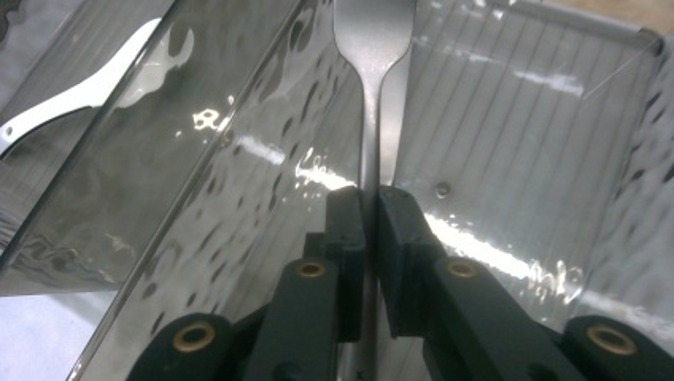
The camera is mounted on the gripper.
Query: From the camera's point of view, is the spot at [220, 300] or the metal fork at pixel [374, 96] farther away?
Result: the spot at [220, 300]
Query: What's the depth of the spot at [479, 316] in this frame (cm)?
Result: 5.2cm
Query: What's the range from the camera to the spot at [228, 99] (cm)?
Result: 18.1cm
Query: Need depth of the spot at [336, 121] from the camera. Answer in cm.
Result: 19.2cm
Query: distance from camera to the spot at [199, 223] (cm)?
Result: 12.3cm
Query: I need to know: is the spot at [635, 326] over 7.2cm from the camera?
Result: yes
